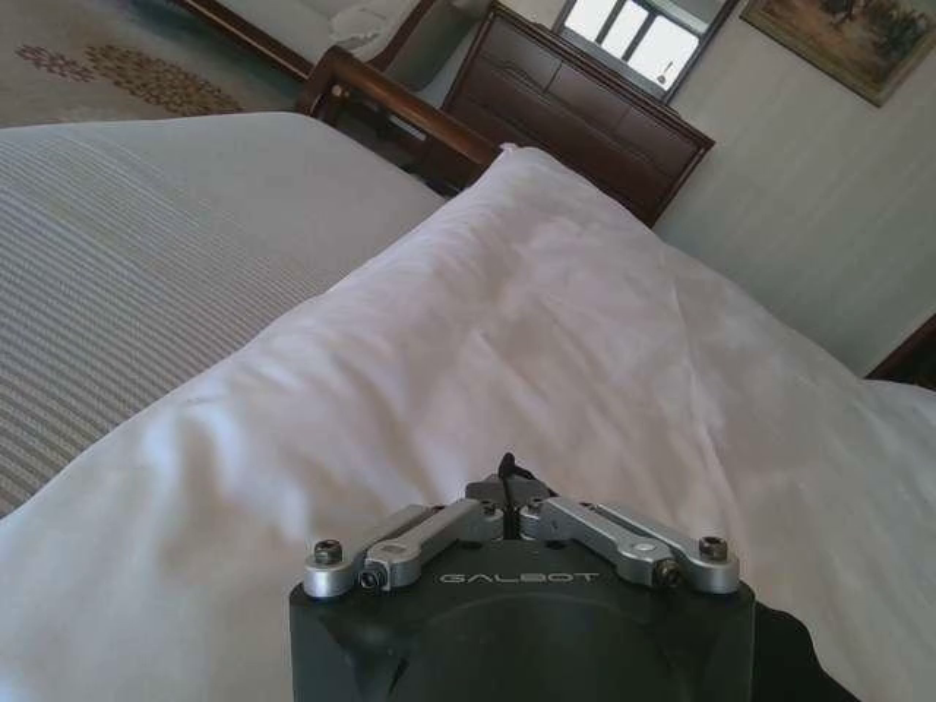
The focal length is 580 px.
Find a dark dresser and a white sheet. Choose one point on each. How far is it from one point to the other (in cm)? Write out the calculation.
Dark dresser: at (528, 88), depth ≈ 259.1 cm
White sheet: at (531, 325), depth ≈ 50.5 cm
Gap across the image ≈ 121.0 cm
Depth gap = 259.1 − 50.5 = 208.6 cm
Straight-line distance = √(gap across the image² + depth gap²) = √(121.0² + 208.6²) = 241.2 cm
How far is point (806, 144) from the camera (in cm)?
285.7
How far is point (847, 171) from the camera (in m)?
2.868
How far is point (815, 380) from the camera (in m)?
0.879
